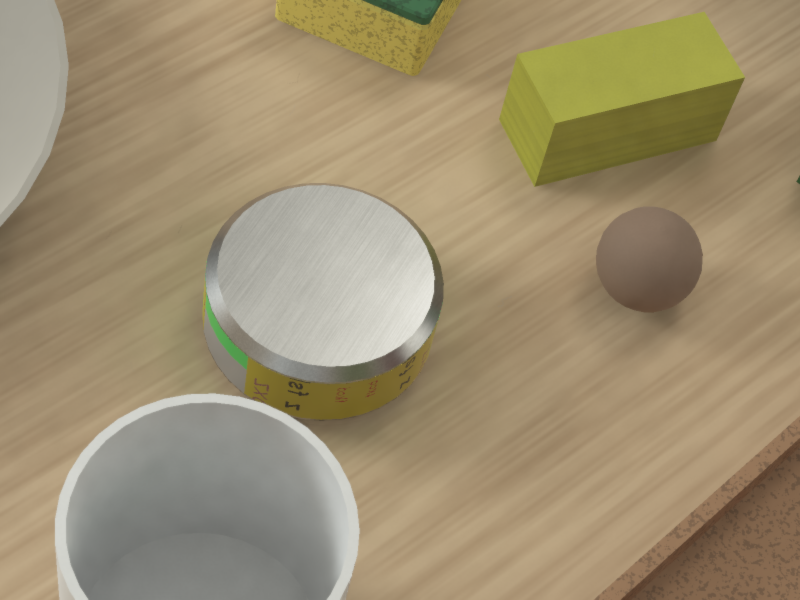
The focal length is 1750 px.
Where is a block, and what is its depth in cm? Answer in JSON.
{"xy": [619, 97], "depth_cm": 67.2}
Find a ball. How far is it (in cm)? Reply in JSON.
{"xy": [649, 259], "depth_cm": 63.8}
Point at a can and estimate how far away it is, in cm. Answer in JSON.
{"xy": [321, 300], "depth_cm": 61.0}
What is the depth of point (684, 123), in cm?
69.8
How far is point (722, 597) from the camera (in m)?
0.604
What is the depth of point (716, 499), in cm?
60.4
